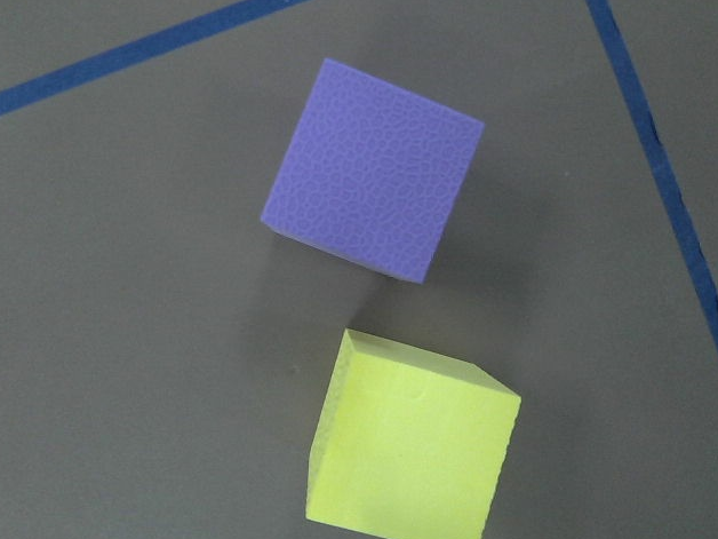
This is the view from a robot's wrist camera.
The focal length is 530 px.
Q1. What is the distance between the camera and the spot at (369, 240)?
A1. 183 millimeters

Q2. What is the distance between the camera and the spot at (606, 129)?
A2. 251 millimeters

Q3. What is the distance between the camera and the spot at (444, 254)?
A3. 247 millimeters

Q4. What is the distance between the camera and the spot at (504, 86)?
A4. 248 millimeters

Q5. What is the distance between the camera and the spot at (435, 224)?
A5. 185 millimeters

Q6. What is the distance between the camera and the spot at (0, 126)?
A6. 233 millimeters

